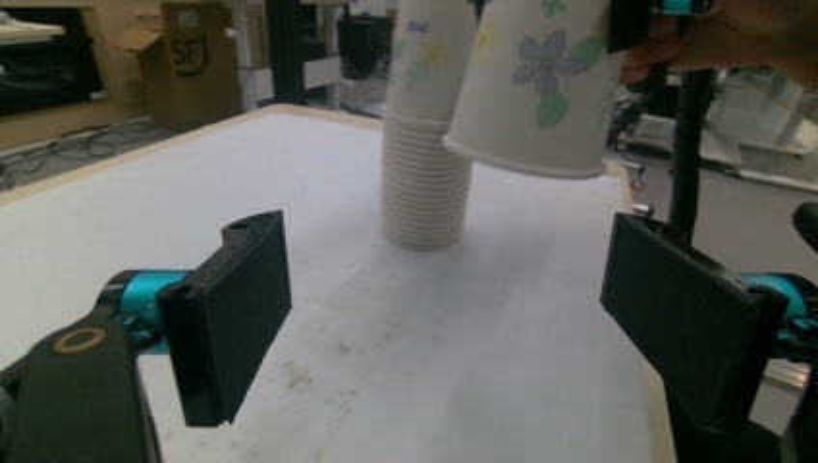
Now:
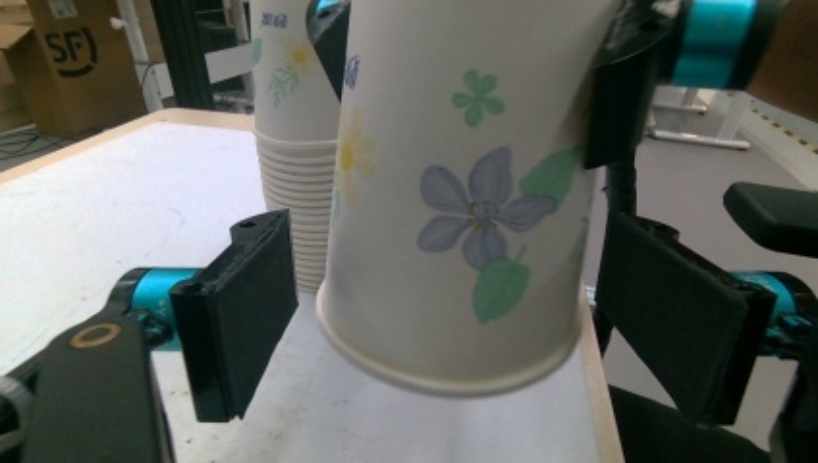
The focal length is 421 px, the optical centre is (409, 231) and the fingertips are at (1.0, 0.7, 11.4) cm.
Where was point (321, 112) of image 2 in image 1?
[443, 98]
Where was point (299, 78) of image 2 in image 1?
[430, 71]
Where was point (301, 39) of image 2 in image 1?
[437, 42]
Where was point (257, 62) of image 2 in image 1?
[398, 58]
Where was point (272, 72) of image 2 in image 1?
[409, 66]
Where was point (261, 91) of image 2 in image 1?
[397, 81]
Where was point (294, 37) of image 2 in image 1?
[431, 40]
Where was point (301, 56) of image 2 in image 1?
[434, 55]
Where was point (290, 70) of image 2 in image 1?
[424, 65]
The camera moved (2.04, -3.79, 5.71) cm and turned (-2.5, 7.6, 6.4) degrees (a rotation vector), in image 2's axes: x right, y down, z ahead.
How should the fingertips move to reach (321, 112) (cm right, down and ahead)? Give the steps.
In image 1: (443, 98)
Lens distortion: small
With the camera's turn undone = (443, 98) rotated by (2.5, -7.6, -6.4) degrees = (371, 78)
Disparity in x = 371 - 321 = 50 px
Pixels from centre = 371 - 409 = -38 px
Depth = (focal length · move right - pixels from centre · move ahead) / disparity = (421 · 2.04 - (-38) · 5.71) / 50 = (858.84 - (-216.98)) / 50 = 1075.82 / 50 = 21.5 cm
Right of the camera = (x - centre x) · depth / focal length = (321 - 409) · 21.5 / 421 = -4.5 cm
Down from the camera = (y - centre y) · depth / focal length = (112 - 231) · 21.5 / 421 = -6.1 cm
Offset = (right, down, depth) - fingertips = (-4.5, -6.1, 21.5) - (1.0, 0.7, 11.4) = (-5.5, -6.8, 10.1) cm
Would the fingertips close on that exact spot? no
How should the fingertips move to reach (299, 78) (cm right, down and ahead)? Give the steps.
In image 1: (430, 71)
Lens distortion: small
With the camera's turn undone = (430, 71) rotated by (2.5, -7.6, -6.4) degrees = (355, 51)
Disparity in x = 355 - 299 = 56 px
Pixels from centre = 355 - 409 = -54 px
Depth = (focal length · move right - pixels from centre · move ahead) / disparity = (421 · 2.04 - (-54) · 5.71) / 56 = (858.84 - (-308.34)) / 56 = 1167.18 / 56 = 20.8 cm
Right of the camera = (x - centre x) · depth / focal length = (299 - 409) · 20.8 / 421 = -5.4 cm
Down from the camera = (y - centre y) · depth / focal length = (78 - 231) · 20.8 / 421 = -7.6 cm
Offset = (right, down, depth) - fingertips = (-5.4, -7.6, 20.8) - (1.0, 0.7, 11.4) = (-6.4, -8.3, 9.4) cm
Would the fingertips close on that exact spot? no
